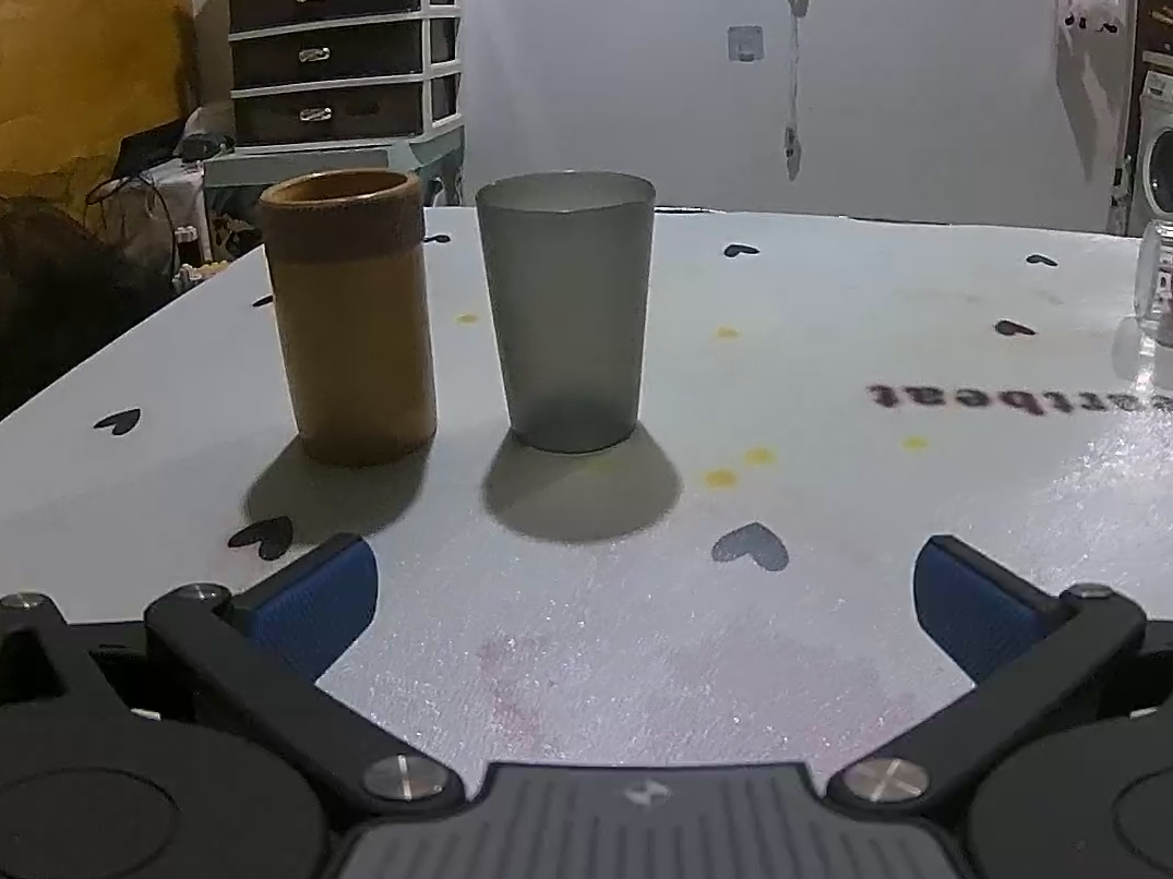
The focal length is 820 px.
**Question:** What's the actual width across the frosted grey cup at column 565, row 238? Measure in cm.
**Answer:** 6.5

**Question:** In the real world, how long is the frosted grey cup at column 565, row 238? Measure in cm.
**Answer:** 12.4

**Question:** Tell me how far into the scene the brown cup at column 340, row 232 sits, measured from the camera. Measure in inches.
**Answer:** 12.0

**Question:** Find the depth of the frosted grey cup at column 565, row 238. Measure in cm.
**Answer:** 31.4

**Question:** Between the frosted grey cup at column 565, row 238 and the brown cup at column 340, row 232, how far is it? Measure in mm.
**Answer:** 90

